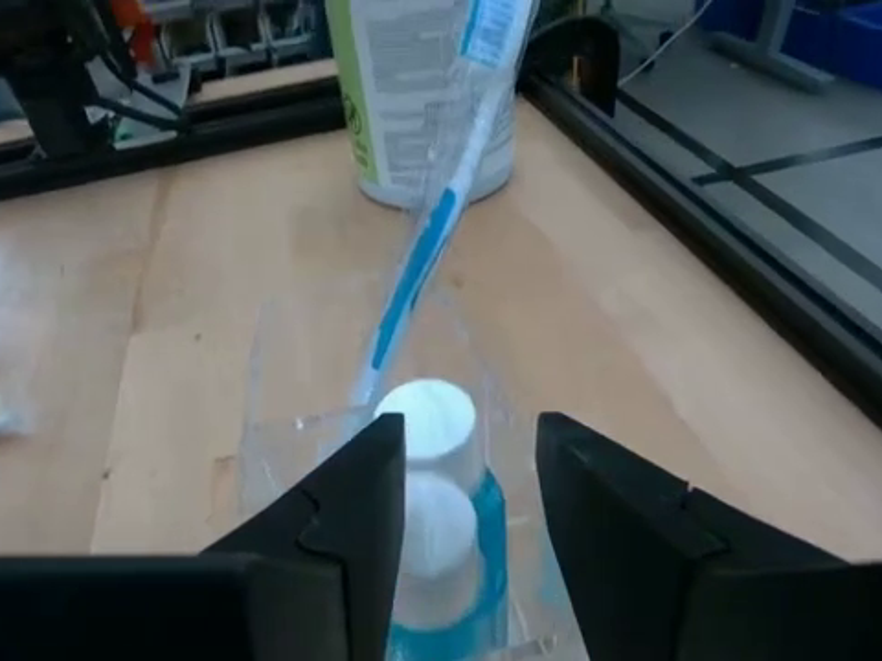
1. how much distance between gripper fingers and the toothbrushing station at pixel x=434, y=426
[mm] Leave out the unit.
13
